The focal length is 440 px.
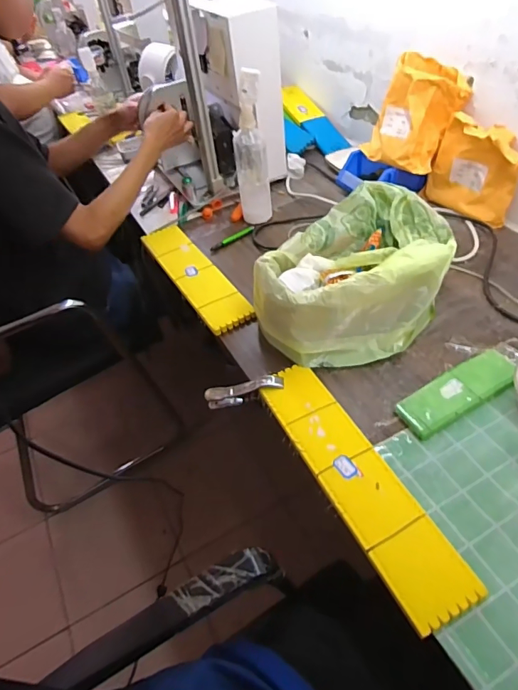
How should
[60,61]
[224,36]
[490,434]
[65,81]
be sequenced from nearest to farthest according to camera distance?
1. [490,434]
2. [224,36]
3. [65,81]
4. [60,61]

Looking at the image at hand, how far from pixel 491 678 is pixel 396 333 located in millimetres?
412

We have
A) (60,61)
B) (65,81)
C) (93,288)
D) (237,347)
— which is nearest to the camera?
(237,347)

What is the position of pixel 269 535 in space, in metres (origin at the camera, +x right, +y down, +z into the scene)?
(0.028, 0.512, 1.190)

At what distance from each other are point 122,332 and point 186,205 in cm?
33.0

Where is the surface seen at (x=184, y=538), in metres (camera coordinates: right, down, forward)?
(-0.198, 0.517, 1.183)

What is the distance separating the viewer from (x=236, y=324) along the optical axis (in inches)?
29.04

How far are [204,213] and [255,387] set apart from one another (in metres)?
0.508

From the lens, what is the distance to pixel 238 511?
1225 mm

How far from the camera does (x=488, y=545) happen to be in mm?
469

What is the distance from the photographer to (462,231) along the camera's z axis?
2.780ft

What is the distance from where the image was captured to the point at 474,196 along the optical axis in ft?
2.806

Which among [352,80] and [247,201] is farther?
[352,80]

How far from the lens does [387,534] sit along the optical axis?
47.6cm

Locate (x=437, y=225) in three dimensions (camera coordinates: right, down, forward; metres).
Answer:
(0.278, -0.186, 0.690)

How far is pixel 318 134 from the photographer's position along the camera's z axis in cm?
114.4

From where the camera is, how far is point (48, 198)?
849 mm

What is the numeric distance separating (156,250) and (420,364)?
0.549 metres

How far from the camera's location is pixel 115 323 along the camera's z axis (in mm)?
1022

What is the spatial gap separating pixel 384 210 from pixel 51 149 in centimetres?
87.5

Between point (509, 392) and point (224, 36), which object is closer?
point (509, 392)

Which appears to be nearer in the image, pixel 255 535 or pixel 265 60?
pixel 265 60

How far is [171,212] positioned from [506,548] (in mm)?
894
